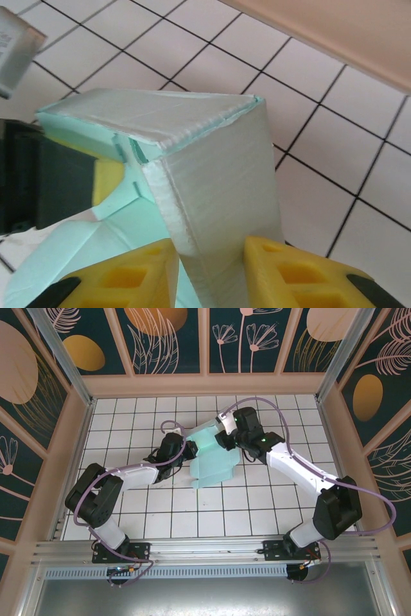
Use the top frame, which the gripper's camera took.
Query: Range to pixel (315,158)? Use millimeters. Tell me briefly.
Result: Pixel (315,158) has a depth from the camera of 331 millimeters.
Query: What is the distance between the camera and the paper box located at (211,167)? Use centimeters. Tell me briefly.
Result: The estimated depth of the paper box located at (211,167) from the camera is 7.9 centimeters.
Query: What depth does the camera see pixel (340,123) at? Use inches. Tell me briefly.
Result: In camera coordinates, pixel (340,123) has a depth of 14.0 inches.
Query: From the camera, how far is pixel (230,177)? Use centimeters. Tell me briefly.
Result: Pixel (230,177) lies at roughly 8.4 centimeters from the camera.
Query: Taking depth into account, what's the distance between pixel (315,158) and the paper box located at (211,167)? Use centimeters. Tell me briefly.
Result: The distance separating pixel (315,158) and the paper box located at (211,167) is roughly 29.0 centimeters.
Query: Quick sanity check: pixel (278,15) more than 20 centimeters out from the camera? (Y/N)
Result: Y
